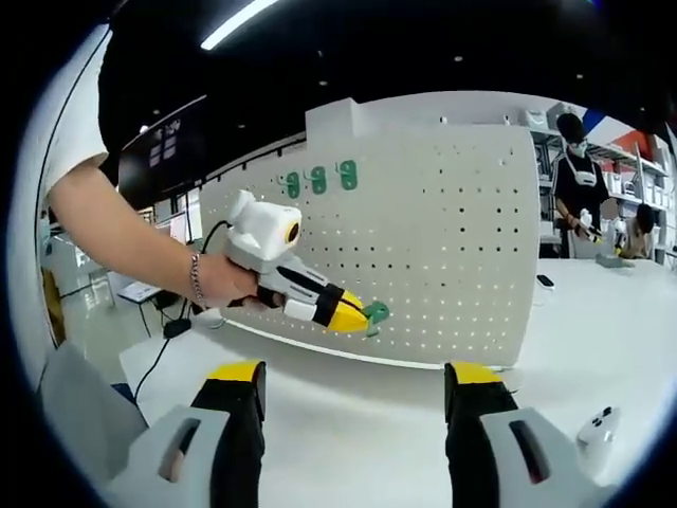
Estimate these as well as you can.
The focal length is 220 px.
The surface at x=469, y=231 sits 26 centimetres from the camera.
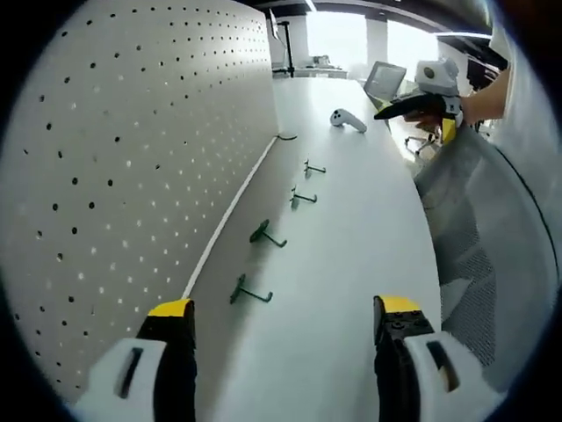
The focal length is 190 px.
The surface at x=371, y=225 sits 27 centimetres from the camera.
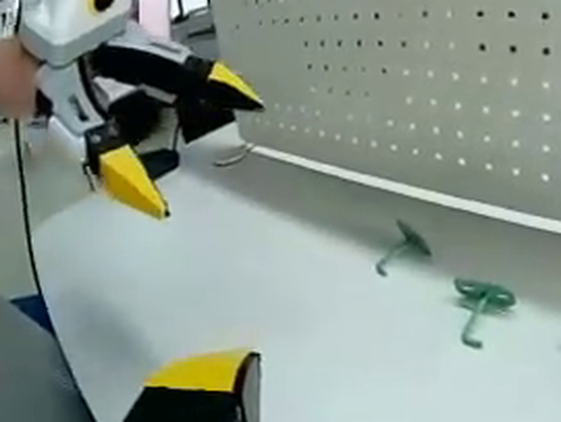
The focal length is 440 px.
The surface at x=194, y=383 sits 9 centimetres from the camera.
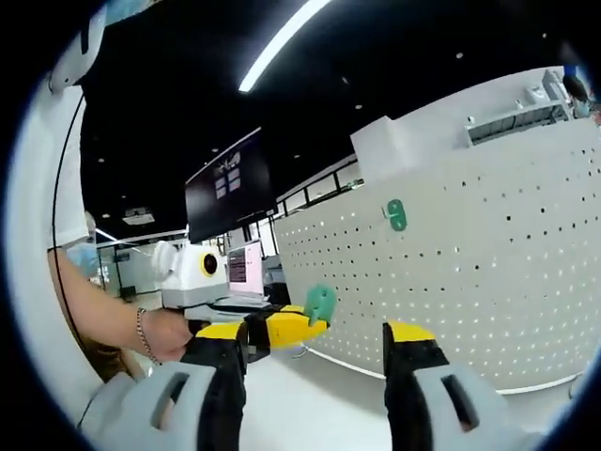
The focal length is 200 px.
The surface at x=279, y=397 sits 30 centimetres from the camera.
